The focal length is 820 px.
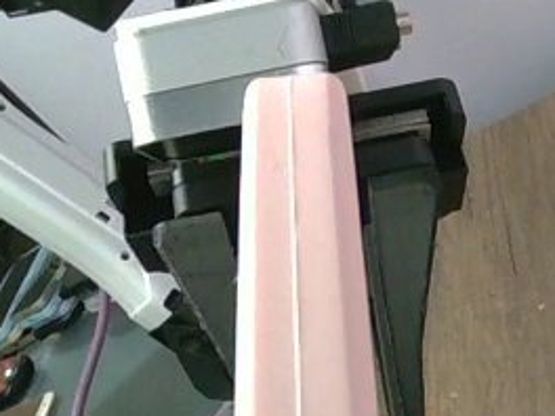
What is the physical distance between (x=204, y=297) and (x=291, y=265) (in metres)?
0.133

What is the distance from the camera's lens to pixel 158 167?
226 mm

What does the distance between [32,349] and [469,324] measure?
62.3 cm

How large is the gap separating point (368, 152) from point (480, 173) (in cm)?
47.2

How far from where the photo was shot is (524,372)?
0.493m

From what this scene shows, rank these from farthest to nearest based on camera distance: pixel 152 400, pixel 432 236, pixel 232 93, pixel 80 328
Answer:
1. pixel 80 328
2. pixel 152 400
3. pixel 432 236
4. pixel 232 93

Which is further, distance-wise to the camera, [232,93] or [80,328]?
[80,328]

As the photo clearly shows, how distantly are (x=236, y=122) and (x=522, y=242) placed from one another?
452 millimetres

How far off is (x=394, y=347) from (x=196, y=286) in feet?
0.173

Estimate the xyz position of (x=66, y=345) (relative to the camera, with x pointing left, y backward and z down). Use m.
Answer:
(0.240, -0.947, 0.157)

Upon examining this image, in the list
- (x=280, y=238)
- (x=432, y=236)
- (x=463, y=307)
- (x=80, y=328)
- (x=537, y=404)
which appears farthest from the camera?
(x=80, y=328)

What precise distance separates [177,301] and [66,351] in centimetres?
48.1

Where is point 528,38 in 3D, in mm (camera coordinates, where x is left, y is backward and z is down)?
(-225, -722, -151)

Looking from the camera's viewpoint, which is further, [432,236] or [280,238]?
[432,236]

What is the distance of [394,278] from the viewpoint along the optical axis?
209mm

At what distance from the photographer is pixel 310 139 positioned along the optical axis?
0.311 ft

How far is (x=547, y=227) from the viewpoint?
1.868 ft

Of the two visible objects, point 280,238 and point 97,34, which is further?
point 97,34

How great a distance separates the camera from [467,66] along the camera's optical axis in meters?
0.749

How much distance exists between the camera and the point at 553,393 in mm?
467

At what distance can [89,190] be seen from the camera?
0.491 meters

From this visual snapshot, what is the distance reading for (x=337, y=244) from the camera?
0.275ft

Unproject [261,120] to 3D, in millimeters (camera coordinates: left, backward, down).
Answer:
(2, -98, -10)
